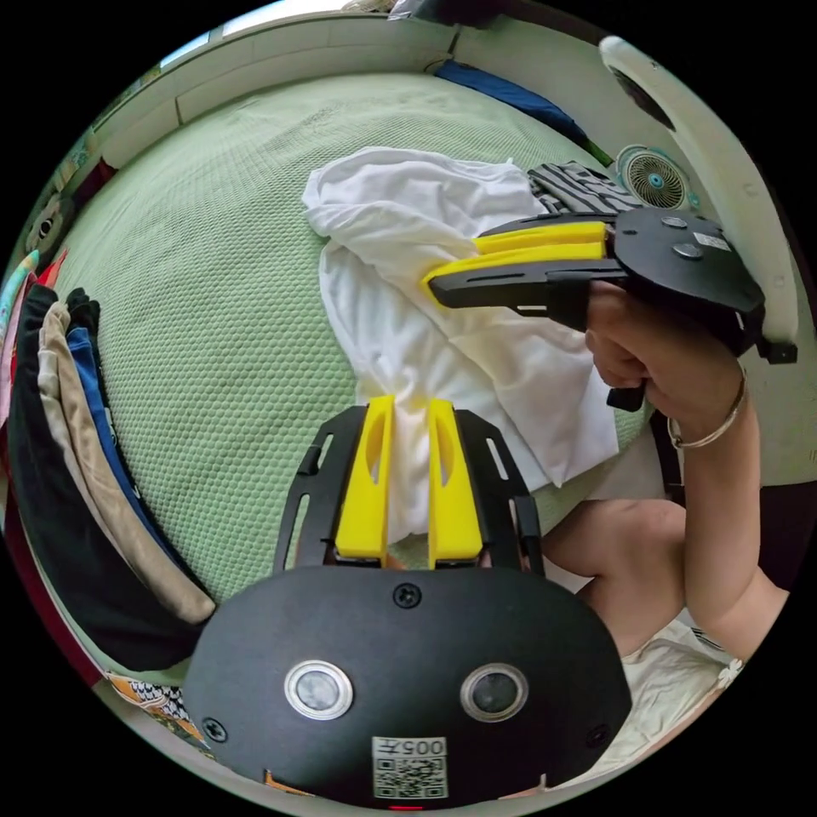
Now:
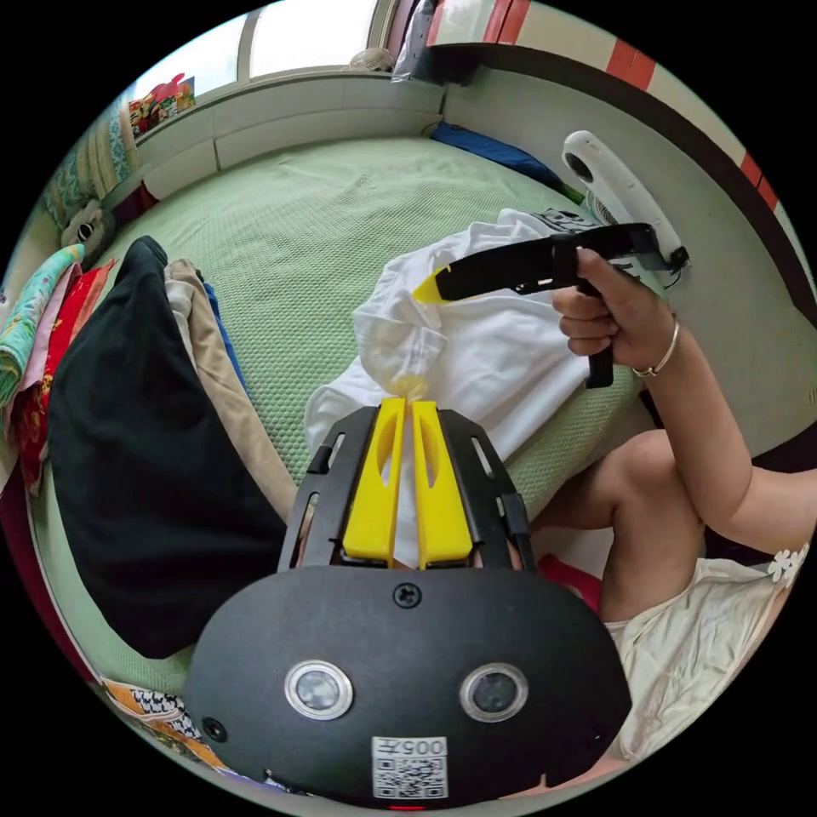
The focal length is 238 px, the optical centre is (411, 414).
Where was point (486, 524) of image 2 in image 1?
on the gripper
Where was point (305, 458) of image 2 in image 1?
[191, 540]
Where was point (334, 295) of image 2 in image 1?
[206, 307]
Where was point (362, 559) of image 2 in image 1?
on the gripper
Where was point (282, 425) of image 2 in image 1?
[164, 502]
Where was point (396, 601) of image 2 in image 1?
on the gripper
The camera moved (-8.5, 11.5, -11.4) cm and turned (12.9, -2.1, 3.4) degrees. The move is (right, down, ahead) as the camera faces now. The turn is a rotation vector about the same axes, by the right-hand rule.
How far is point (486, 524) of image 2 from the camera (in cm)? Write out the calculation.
Same point in image 1: it moves with the camera, so can't triangulate
Depth ≈ 6.9 cm
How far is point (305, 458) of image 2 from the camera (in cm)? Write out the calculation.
Same point in image 1: (191, 540)
Lens distortion: too large to triangulate
Depth ≈ 23.5 cm
